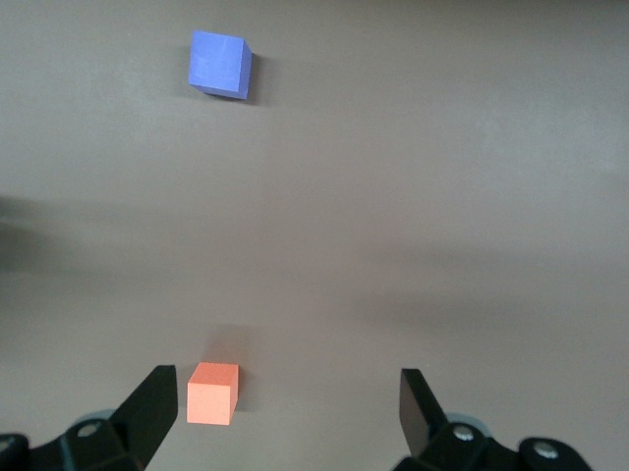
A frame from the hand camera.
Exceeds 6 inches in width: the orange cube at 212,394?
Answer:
No.
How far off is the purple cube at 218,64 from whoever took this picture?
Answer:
17.4 inches.
